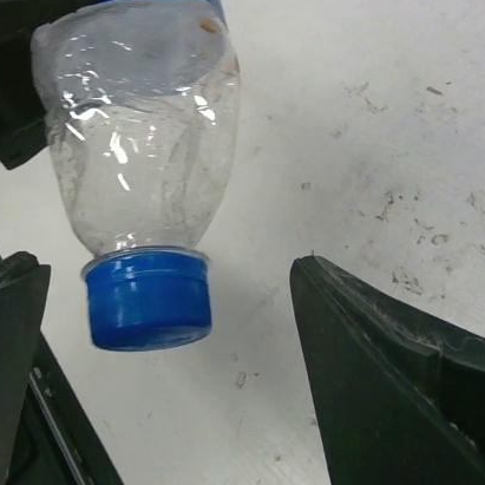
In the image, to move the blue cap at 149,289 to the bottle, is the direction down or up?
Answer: up
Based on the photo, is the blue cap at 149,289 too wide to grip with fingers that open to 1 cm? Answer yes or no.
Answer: yes
